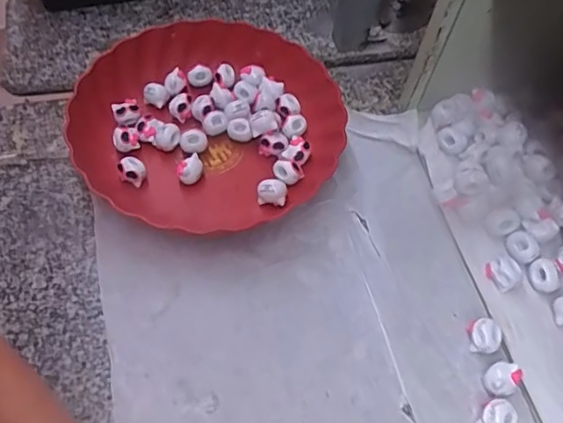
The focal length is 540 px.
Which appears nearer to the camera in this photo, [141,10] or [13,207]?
[13,207]

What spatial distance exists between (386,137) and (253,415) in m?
0.29

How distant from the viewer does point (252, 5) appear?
0.64 meters

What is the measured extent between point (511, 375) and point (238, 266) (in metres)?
0.21

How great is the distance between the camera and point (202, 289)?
0.43 m

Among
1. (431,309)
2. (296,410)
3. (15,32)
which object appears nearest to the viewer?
(296,410)

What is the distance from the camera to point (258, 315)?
1.386 ft

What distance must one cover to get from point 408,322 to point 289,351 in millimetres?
101

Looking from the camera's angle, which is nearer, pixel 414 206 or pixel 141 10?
pixel 414 206

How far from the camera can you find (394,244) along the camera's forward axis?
0.48 meters

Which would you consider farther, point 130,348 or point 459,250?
point 459,250

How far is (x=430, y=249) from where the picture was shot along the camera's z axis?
1.556 feet

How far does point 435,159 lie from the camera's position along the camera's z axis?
1.660 ft

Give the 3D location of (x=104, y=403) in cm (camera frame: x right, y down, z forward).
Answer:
(-12.9, 13.9, 38.4)

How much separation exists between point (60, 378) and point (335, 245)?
24.4 centimetres

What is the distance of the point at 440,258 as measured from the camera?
18.49 inches

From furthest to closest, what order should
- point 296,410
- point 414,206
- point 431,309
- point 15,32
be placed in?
1. point 15,32
2. point 414,206
3. point 431,309
4. point 296,410

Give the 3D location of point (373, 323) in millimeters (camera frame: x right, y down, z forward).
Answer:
(71, 87, 436)

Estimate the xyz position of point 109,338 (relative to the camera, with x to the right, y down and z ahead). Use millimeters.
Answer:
(-134, 98, 408)

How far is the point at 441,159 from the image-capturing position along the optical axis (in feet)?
1.65

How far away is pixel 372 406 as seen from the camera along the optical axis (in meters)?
0.40

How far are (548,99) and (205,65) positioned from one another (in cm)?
33.5
